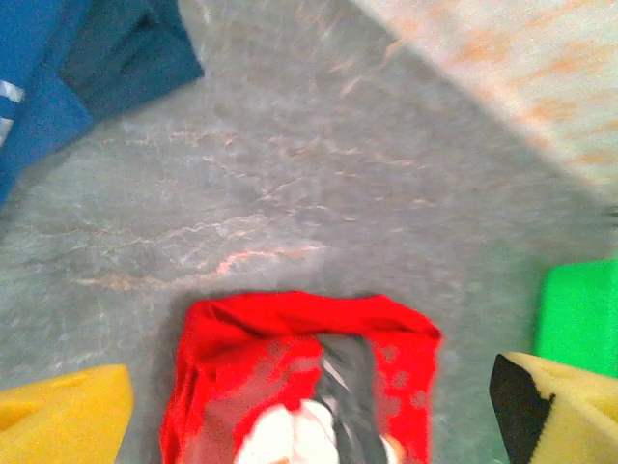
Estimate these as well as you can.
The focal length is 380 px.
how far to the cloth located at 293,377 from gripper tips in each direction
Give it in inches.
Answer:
0.5 in left, 5.8 in down and 5.5 in forward to get there.
